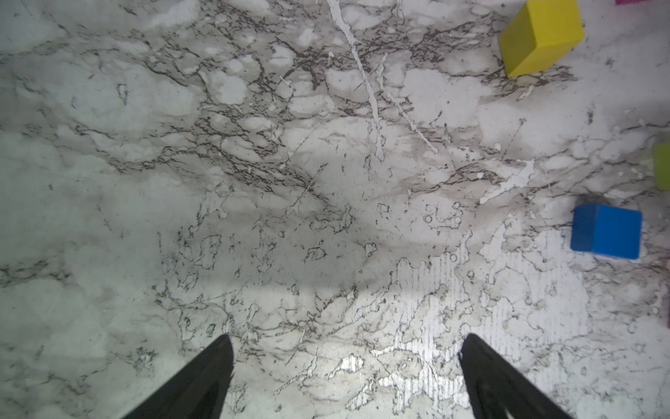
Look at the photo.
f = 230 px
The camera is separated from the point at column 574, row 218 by 165mm.
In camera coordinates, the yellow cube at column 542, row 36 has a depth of 145mm.
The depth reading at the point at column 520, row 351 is 162mm.
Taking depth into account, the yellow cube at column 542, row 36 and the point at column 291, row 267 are 213mm apart.
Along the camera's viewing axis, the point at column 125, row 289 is 170mm out.
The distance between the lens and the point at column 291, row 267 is 168mm.
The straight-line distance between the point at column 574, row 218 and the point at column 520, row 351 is 95mm.
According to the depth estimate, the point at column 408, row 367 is 162mm from the camera.
